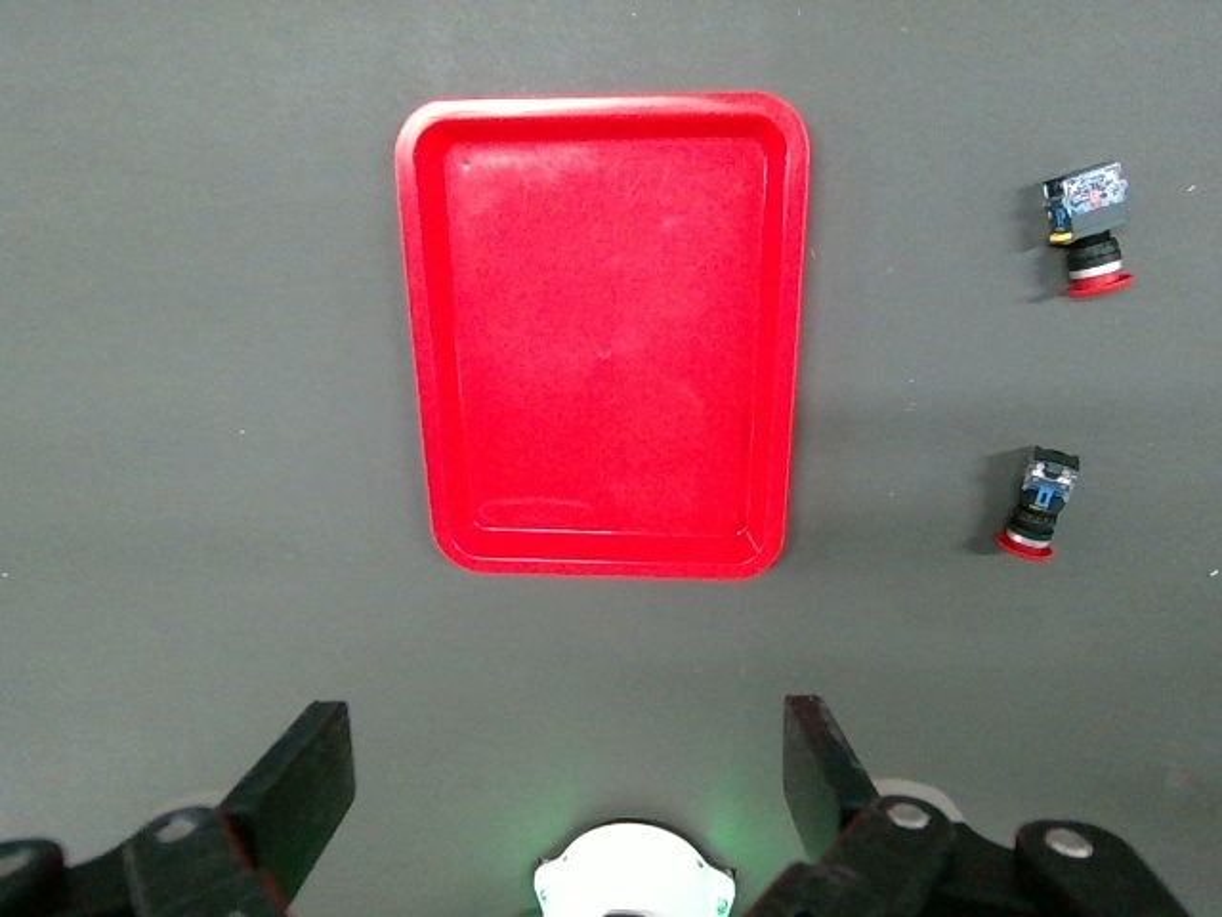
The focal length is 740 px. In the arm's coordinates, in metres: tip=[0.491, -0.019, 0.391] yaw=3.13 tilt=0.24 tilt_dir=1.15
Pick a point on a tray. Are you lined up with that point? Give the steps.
Tray: at (604, 249)
Where the gripper would land: (653, 389)
Gap right in the picture ~ -0.033 m
Gap up in the picture ~ 0.099 m
Picture right, in the arm's axes = (cos(yaw), sin(yaw)) = (cos(3.13), sin(3.13)) = (-1.000, 0.012)
Picture up, in the arm's axes = (-sin(yaw), cos(yaw)) = (-0.012, -1.000)
Move = gap right * picture right + gap up * picture up = -0.033 * (-1.000, 0.012) + 0.099 * (-0.012, -1.000) = (0.032, -0.099) m
Target = tip + move = (0.491, -0.019) + (0.032, -0.099) = (0.523, -0.118) m
Length of the move = sqrt(0.032**2 + (-0.099)**2) = 0.104 m
Lined up (within 0.02 m)? 0.104 >= 0.02, so no
